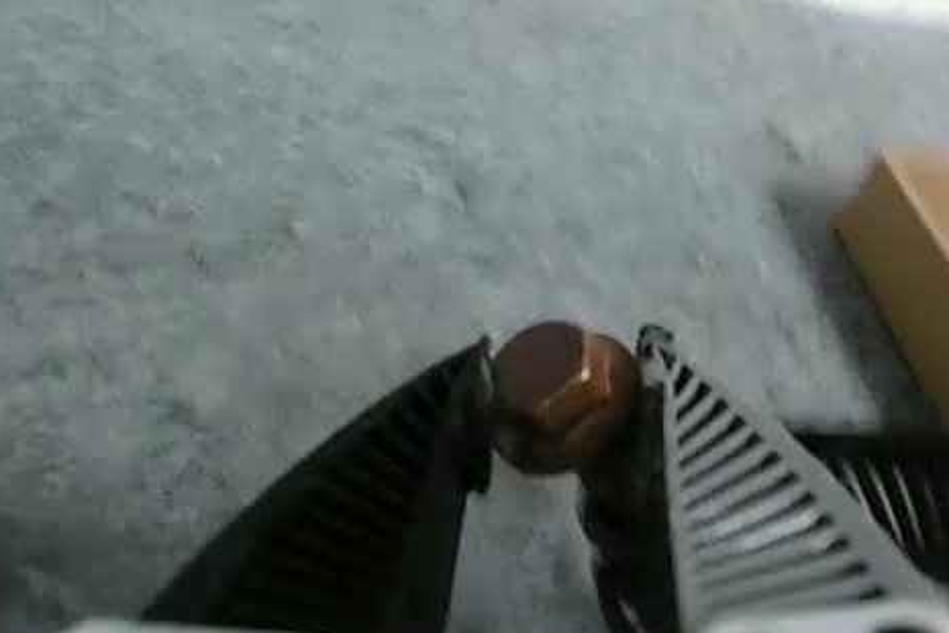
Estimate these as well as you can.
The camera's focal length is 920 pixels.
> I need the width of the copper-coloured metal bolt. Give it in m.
0.019
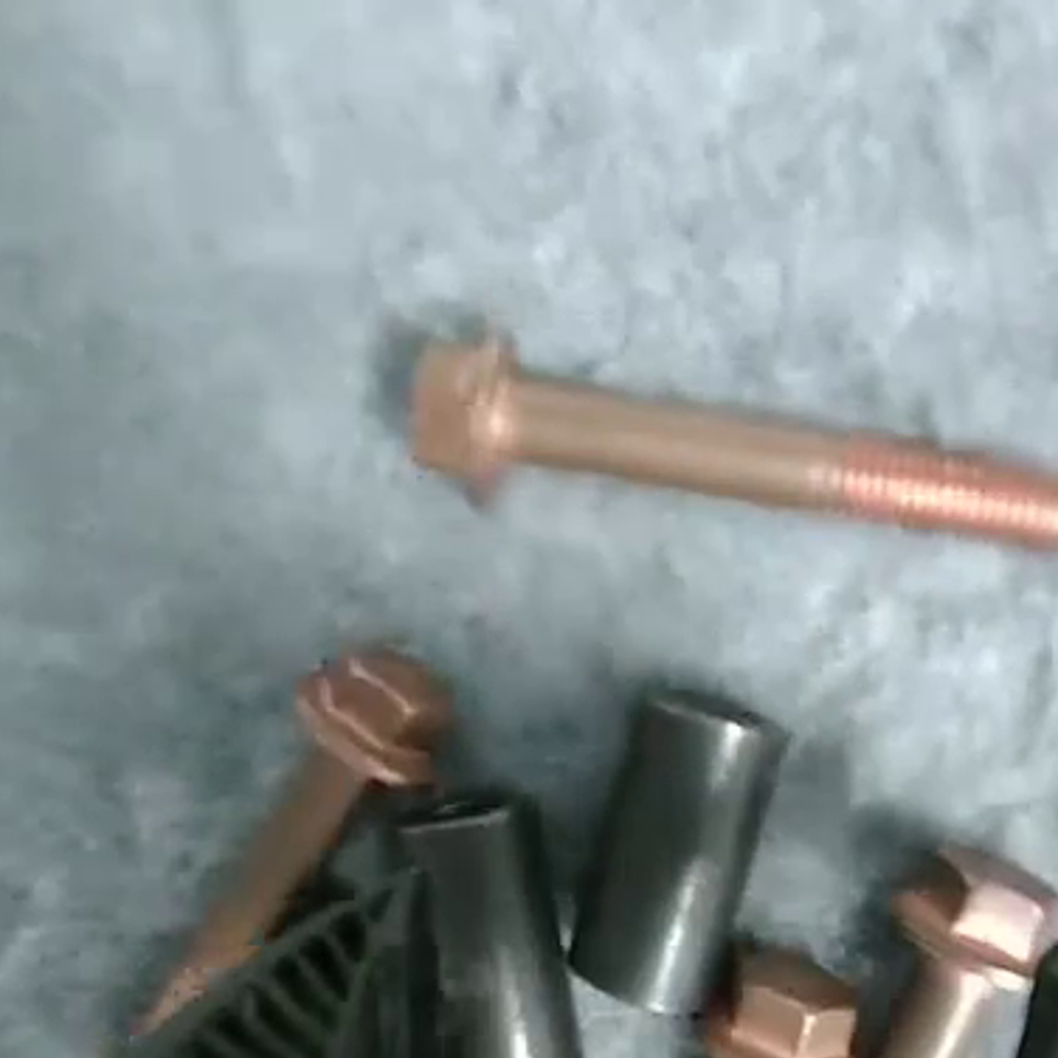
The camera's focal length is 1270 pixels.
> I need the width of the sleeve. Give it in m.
0.017
